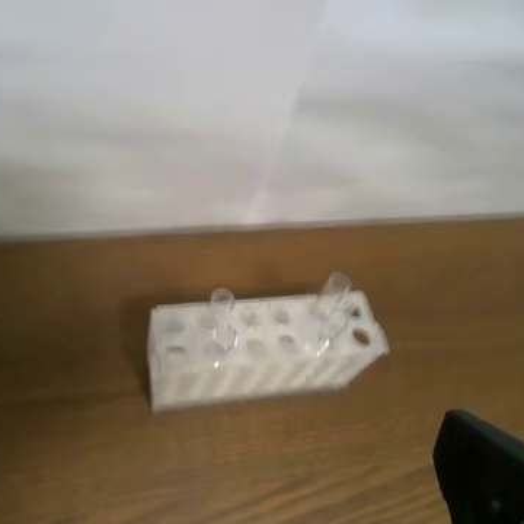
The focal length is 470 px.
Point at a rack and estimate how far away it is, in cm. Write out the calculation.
Location: (265, 363)
Endpoints: (149, 359), (384, 333)
Span in pixels = √((384 - 149)² + (359 - 333)²) = 236 px
Actual span ≈ 18.8 cm
Depth = focal length · actual span / span in pixels = 470 · 18.8 / 236 = 37.4 cm
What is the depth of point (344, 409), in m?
0.43
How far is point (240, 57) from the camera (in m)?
0.36
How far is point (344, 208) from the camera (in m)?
0.54
